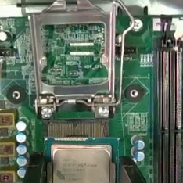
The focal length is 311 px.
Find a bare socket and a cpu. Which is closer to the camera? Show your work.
Bare socket: pixel (73, 127), depth ≈ 19.7 cm
Cpu: pixel (80, 173), depth ≈ 15.5 cm
Comparison: 15.5 < 19.7
Answer: cpu
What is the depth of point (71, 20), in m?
0.17
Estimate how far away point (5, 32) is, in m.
0.19
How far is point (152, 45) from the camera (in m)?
0.20
